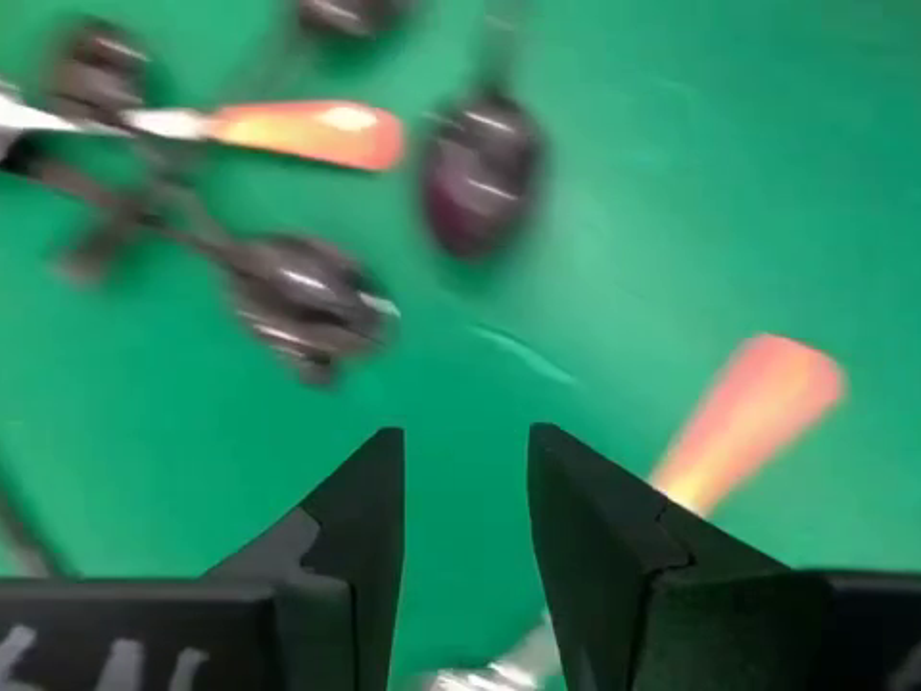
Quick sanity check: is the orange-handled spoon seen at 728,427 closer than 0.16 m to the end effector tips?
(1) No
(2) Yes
2
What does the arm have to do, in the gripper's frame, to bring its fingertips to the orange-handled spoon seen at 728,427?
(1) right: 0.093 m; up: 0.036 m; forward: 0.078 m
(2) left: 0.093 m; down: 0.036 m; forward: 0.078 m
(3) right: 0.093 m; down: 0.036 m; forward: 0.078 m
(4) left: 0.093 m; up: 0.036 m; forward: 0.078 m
3
